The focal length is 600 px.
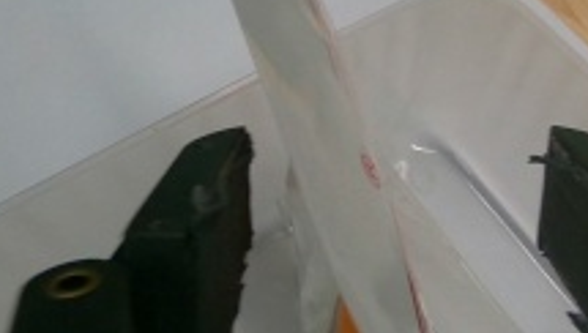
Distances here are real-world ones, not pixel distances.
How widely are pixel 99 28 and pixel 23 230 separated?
0.169 m

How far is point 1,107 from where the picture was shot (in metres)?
0.299

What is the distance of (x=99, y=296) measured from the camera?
67 millimetres

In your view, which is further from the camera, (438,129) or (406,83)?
(438,129)

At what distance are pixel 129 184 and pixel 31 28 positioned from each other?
0.584ft

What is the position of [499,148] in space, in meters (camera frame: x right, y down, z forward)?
(0.085, -0.007, 0.239)

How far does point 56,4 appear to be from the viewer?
0.329m

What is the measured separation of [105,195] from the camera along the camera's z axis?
0.187 metres

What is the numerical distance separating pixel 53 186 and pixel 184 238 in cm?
11.6

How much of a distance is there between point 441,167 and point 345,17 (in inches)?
4.08

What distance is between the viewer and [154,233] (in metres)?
0.072

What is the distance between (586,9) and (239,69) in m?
0.204

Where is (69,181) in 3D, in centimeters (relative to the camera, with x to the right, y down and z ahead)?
(-6.3, 0.4, 17.5)

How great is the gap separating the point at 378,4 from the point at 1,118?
0.199 meters

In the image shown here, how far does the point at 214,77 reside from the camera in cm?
30.1

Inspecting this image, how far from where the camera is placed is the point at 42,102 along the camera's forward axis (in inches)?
11.78

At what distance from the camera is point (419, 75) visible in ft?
0.778

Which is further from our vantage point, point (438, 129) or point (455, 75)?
point (438, 129)

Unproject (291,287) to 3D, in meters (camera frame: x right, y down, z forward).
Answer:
(0.000, 0.049, 0.245)

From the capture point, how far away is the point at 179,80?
11.84 inches
